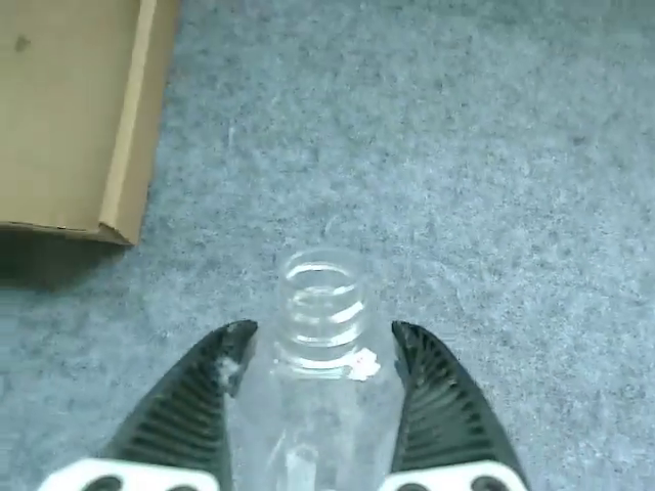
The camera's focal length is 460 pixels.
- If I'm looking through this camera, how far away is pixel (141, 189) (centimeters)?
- Close to 20.9 centimeters.
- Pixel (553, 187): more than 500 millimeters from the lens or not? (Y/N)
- N.
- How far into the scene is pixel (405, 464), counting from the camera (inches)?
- Roughly 3.2 inches.
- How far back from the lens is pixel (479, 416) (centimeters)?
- Its depth is about 8.8 centimeters.
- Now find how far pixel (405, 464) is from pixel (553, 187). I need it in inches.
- About 8.6 inches apart.
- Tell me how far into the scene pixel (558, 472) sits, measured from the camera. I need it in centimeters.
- About 22.7 centimeters.
